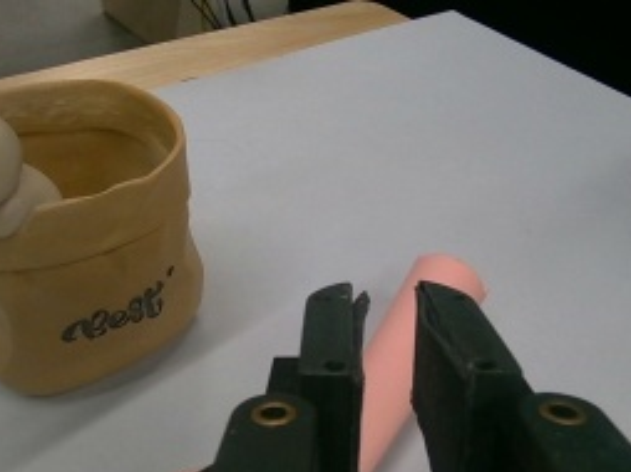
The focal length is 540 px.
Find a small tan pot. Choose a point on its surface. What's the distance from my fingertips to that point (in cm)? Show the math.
Where the fingertips would meet: pixel (377, 329), depth ≈ 11.2 cm
Small tan pot: pixel (73, 294), depth ≈ 15.3 cm
Ahead = object depth − fingertip depth = 15.3 − 11.2 = 4.1 cm
Right of the fingertips ≈ -8.3 cm
Down from the fingertips ≈ -0.7 cm
Total distance = √(ahead² + right² + down²) = √(4.1² + (-8.3)² + (-0.7)²) = 9.3 cm
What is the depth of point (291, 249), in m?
0.249
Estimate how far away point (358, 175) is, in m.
0.297
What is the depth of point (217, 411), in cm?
18.8
